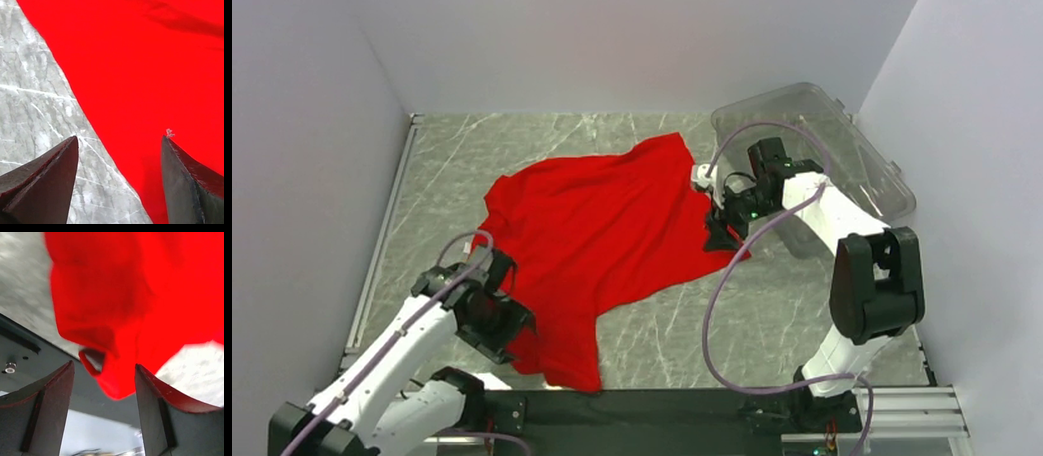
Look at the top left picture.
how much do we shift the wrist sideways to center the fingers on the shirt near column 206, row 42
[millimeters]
75 millimeters to the right.

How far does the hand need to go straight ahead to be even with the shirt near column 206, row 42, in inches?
Roughly 4.3 inches.

